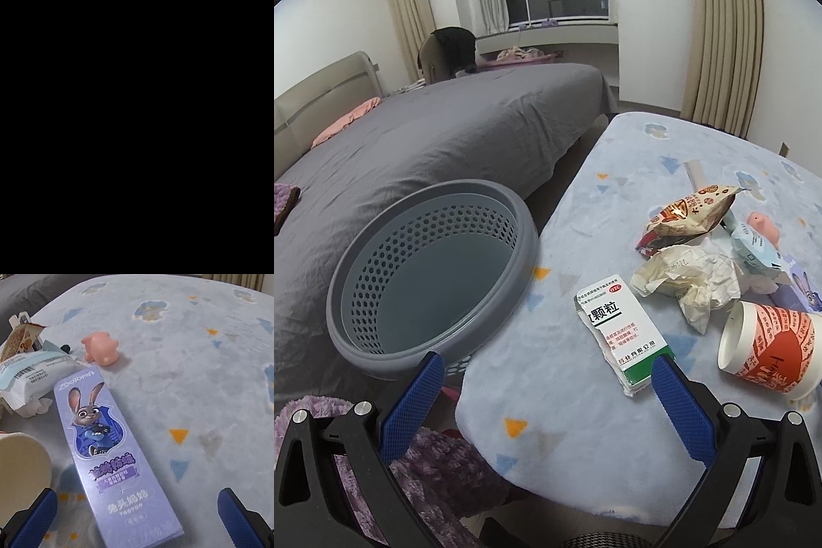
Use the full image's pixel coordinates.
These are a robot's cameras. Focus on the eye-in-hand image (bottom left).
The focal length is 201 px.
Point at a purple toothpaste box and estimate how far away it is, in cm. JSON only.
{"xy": [109, 459], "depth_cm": 12.5}
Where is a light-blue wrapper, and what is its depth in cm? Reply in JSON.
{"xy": [29, 376], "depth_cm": 14.3}
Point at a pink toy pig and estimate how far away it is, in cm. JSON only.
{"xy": [102, 350], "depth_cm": 19.4}
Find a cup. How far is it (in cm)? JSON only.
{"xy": [3, 468], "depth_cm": 10.7}
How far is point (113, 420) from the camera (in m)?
0.138
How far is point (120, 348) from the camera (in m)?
0.228
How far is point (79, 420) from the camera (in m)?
0.142
